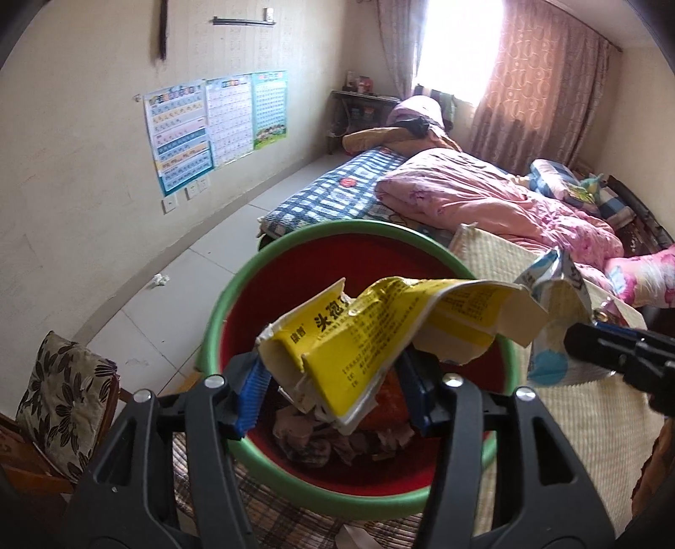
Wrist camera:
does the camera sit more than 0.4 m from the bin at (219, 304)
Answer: No
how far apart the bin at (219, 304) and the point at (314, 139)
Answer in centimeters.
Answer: Measured point to point, the bin at (219, 304) and the point at (314, 139) are 247.4 cm apart.
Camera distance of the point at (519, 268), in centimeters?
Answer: From where the picture was taken, the point at (519, 268) is about 31.0 cm away.
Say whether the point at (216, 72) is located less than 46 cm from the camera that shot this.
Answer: No
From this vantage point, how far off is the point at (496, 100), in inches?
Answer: The point at (496, 100) sits 70.3 in from the camera.
